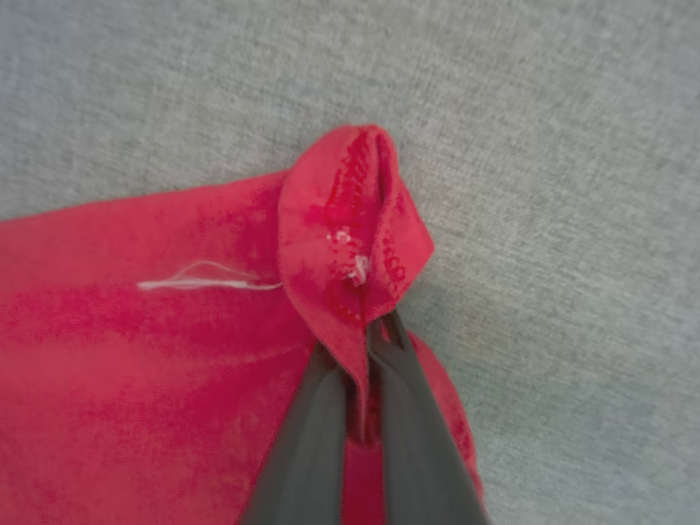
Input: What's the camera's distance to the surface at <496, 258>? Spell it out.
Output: nine centimetres
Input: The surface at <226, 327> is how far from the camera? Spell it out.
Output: ten centimetres
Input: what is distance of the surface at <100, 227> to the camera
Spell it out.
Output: nine centimetres
